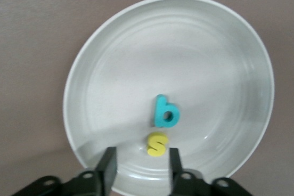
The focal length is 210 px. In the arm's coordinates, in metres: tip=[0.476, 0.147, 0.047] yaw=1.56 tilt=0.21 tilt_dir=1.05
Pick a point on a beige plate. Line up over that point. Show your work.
Beige plate: pixel (241, 63)
Going straight down, the gripper lands at: (137, 133)
Offset right in the image ≈ 0.105 m
Offset up in the image ≈ 0.070 m
Image right, in the arm's axes = (cos(yaw), sin(yaw)) = (cos(1.56), sin(1.56)) = (0.011, 1.000)
Image up, in the arm's axes = (-sin(yaw), cos(yaw)) = (-1.000, 0.011)
Move = offset right × image right + offset up × image up = 0.105 × (0.011, 1.000) + 0.070 × (-1.000, 0.011) = (-0.069, 0.106) m
Target = tip + move = (0.476, 0.147) + (-0.069, 0.106) = (0.407, 0.253) m
Distance to move = √((-0.069)² + 0.106²) = 0.126 m
Lined up to begin with (within 0.02 m)? 0.126 ≥ 0.02, so no
